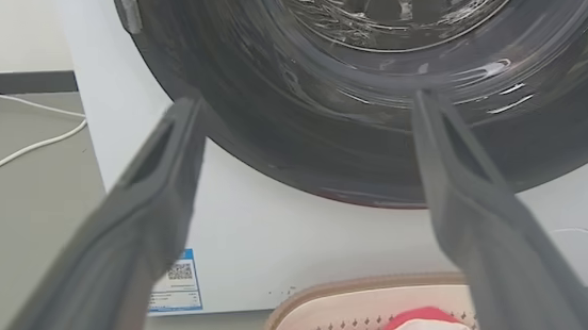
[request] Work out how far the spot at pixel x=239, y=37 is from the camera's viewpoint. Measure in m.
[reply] 0.424 m from the camera.
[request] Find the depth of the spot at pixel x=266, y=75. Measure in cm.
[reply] 44.3 cm or so.
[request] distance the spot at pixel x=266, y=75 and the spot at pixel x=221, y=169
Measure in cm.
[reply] Close to 12.8 cm.
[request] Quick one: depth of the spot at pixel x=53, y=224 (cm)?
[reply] The camera is 85.6 cm from the spot at pixel x=53, y=224.
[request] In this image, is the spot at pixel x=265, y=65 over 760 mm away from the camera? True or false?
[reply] False.
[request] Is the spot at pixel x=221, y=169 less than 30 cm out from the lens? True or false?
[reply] False.
